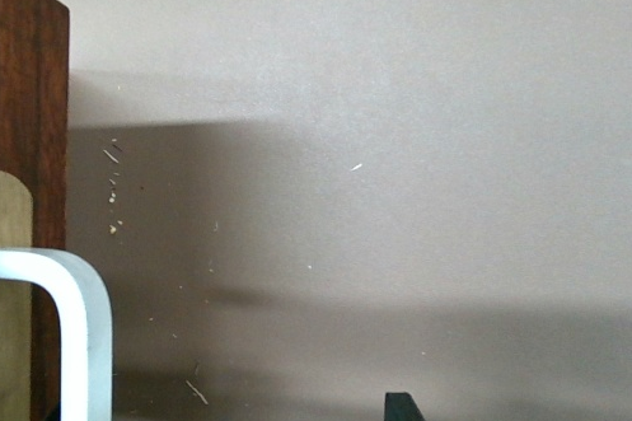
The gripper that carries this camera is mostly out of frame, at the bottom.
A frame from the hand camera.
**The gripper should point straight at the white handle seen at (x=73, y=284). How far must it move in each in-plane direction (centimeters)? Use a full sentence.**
For a straight-on approach to the white handle seen at (x=73, y=284), shift the end effector 4.0 cm to the left and 4.9 cm up.

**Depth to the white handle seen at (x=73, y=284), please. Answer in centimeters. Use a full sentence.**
From where the picture was taken, the white handle seen at (x=73, y=284) is about 12.5 cm away.

